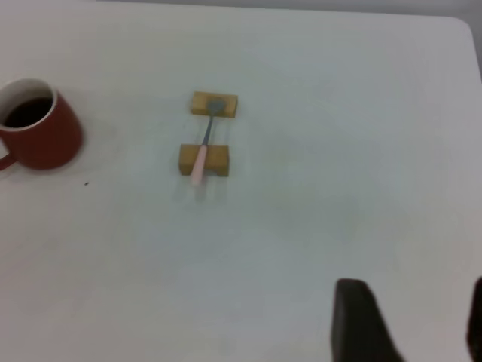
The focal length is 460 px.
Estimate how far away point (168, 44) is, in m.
0.700
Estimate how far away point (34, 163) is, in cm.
56.7
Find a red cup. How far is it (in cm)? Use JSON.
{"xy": [44, 145], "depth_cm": 54.2}
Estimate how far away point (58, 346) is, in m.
0.482
